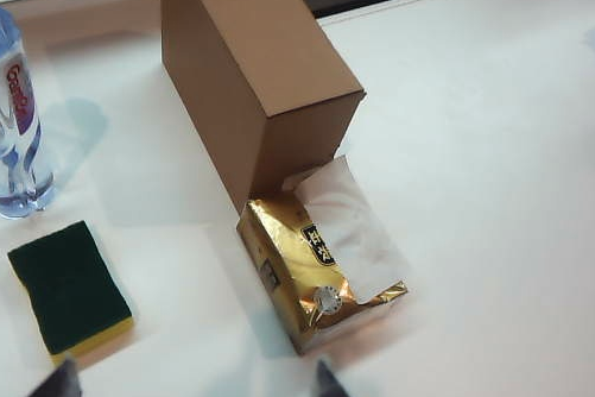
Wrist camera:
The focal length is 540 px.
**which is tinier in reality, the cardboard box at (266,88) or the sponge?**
the sponge

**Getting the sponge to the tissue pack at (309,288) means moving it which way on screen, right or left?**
right

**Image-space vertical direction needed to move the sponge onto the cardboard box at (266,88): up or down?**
up

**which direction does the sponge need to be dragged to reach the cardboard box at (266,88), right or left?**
right

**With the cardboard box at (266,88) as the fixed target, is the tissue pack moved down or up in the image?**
up

